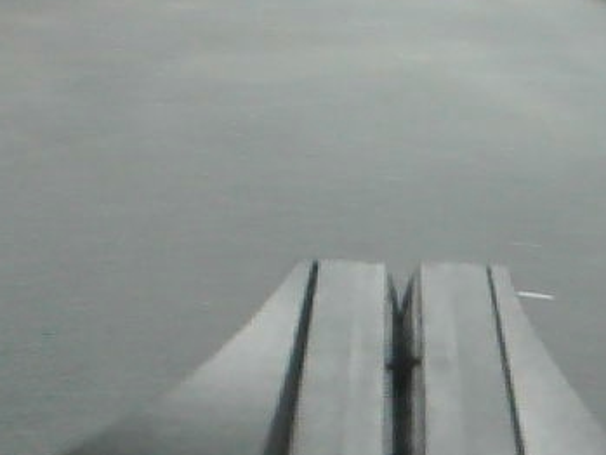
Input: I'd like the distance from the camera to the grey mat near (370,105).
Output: approx. 584 mm
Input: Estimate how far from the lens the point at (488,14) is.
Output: approx. 813 mm
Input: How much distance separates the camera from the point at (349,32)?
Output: approx. 739 mm
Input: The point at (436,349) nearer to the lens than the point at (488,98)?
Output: yes
